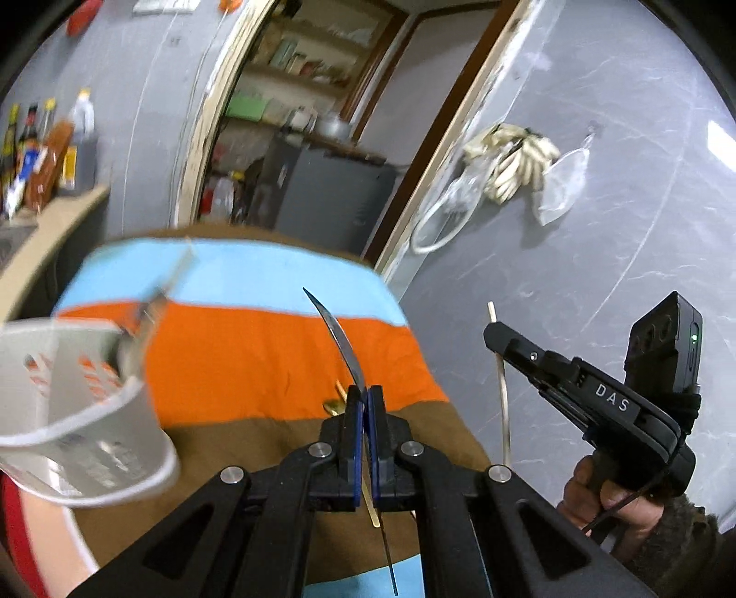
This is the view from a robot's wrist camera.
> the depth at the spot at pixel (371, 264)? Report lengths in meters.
roughly 1.095 meters
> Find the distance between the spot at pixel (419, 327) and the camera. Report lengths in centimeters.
roughly 106.2 centimeters
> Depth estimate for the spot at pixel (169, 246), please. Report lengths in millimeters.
roughly 347 millimeters
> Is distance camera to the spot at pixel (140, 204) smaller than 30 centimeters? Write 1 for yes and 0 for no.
0
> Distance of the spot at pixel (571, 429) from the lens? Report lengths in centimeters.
roughly 55.2 centimeters
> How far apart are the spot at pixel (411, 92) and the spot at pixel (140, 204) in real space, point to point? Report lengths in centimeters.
roughly 139.8 centimeters
